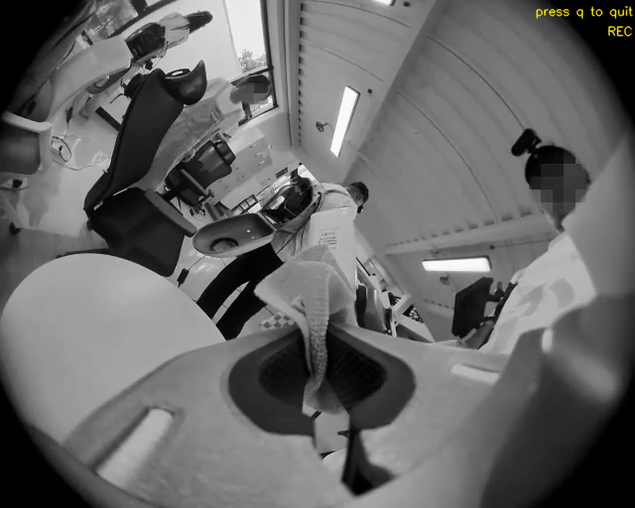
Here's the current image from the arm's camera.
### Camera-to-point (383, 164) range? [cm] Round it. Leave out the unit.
203

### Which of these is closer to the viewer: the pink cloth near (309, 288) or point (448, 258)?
pink cloth near (309, 288)

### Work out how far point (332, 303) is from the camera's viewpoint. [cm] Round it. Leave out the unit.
10

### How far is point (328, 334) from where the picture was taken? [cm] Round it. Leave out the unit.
9

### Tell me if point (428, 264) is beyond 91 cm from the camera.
Yes

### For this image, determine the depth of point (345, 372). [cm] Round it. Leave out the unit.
7

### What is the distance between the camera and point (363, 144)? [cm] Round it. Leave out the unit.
193

